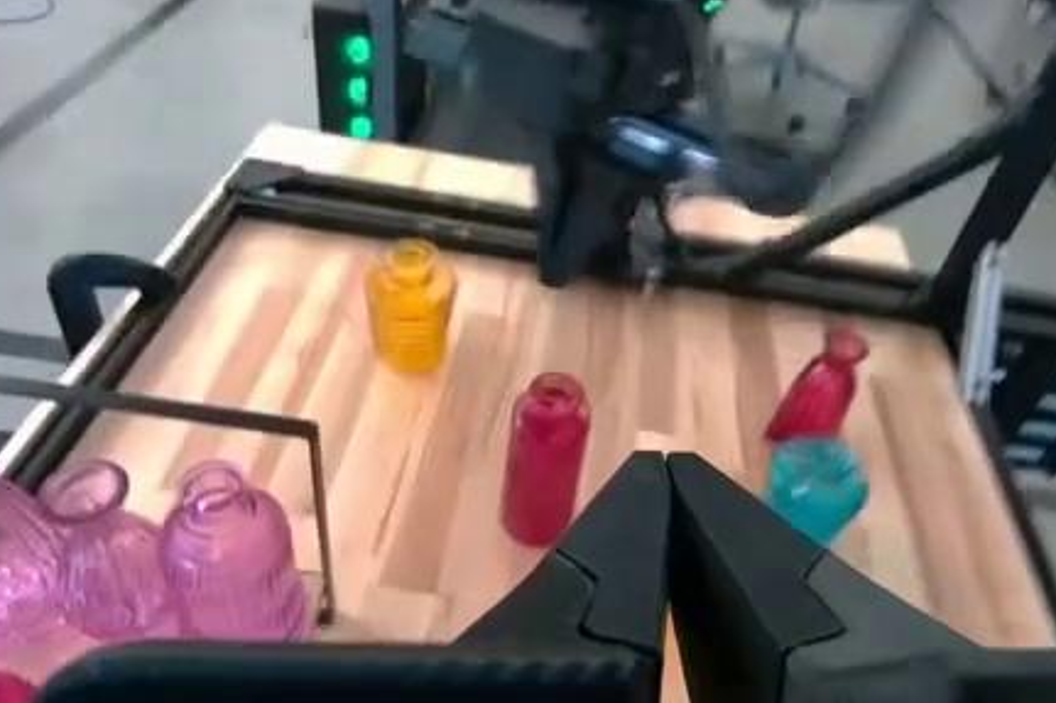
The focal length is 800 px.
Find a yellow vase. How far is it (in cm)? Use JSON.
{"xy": [412, 282], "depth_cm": 62.6}
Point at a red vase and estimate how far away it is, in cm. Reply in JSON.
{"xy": [550, 437], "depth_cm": 49.5}
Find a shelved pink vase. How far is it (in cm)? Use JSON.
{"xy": [229, 559], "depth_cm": 37.0}
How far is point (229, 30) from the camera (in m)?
3.001
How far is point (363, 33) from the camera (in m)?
2.136
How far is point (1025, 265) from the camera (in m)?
2.730
